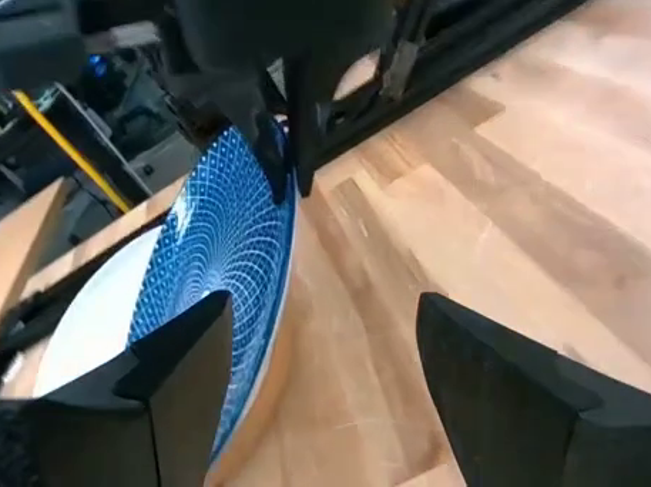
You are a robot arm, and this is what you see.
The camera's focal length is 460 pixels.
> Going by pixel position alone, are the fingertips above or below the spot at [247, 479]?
above
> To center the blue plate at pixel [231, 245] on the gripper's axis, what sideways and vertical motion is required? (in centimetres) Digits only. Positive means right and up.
-3.3, -4.0
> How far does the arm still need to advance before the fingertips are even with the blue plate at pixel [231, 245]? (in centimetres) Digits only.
14.9
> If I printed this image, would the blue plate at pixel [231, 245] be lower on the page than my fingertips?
no
